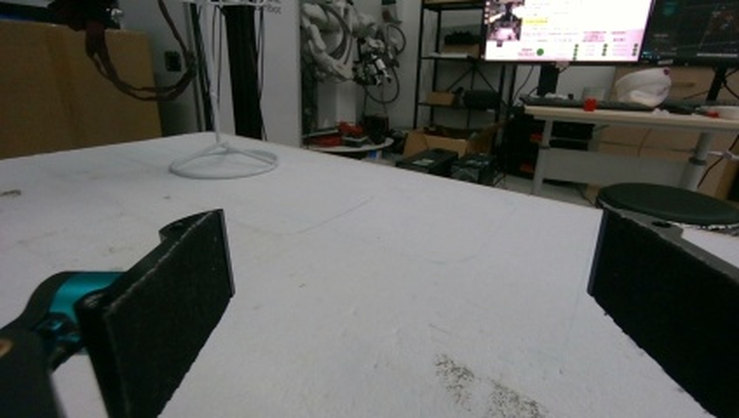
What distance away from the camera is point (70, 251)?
27.3cm

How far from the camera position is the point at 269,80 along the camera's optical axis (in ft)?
6.260

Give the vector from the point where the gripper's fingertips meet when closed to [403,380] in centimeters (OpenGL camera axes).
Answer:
(0.7, -7.1, -5.7)

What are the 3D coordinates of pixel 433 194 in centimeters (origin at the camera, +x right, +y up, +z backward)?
(7.0, 1.6, -41.3)

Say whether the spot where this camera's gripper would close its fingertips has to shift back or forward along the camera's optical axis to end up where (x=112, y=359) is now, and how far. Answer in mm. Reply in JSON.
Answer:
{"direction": "back", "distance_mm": 59}

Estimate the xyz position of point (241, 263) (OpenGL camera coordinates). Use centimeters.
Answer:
(-8.9, -3.8, -26.3)

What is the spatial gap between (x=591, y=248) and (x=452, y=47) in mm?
2991

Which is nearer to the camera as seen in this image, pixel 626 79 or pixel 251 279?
pixel 251 279

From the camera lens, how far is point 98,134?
1.432m

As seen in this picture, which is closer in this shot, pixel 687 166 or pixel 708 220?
pixel 708 220

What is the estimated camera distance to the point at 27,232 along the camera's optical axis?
0.299 meters

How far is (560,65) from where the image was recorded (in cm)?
153.1

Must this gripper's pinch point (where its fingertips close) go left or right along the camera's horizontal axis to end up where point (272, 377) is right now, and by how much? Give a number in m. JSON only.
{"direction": "left", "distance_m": 0.052}

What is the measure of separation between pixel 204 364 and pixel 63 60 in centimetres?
161.2

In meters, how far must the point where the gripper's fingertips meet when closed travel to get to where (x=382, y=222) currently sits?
0.225

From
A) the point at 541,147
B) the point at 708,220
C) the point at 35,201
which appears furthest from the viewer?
the point at 541,147

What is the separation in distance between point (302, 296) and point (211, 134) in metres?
0.567

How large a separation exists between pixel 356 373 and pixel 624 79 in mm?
1751

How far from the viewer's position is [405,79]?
3223 millimetres

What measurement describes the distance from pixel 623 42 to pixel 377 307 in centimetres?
167.6

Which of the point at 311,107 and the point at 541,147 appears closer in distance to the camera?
the point at 541,147

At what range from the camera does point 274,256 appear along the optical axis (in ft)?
0.898

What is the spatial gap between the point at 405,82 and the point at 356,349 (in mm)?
3267

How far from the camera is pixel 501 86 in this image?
2.820 m

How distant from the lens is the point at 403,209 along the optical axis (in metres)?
0.370

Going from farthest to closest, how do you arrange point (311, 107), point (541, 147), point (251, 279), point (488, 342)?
1. point (311, 107)
2. point (541, 147)
3. point (251, 279)
4. point (488, 342)

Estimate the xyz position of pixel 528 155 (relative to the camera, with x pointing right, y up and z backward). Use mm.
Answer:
(1119, 369, -2642)
